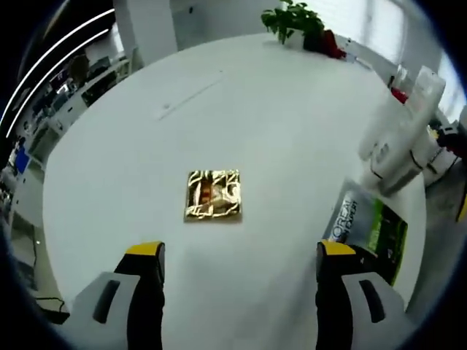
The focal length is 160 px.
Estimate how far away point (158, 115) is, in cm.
27.2
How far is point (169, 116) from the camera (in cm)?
26.5
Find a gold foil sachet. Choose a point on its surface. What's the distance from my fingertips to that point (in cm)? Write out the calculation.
Where the fingertips would meet: pixel (233, 233), depth ~ 12.4 cm
Gold foil sachet: pixel (213, 189), depth ~ 17.7 cm
Ahead = object depth - fingertip depth = 17.7 - 12.4 = 5.3 cm
Right of the fingertips ~ -2.4 cm
Down from the fingertips ~ -3.2 cm
Distance = sqrt(ahead**2 + right**2 + down**2) = sqrt(5.3**2 + (-2.4)**2 + (-3.2)**2) = 6.6 cm
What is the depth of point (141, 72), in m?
0.515
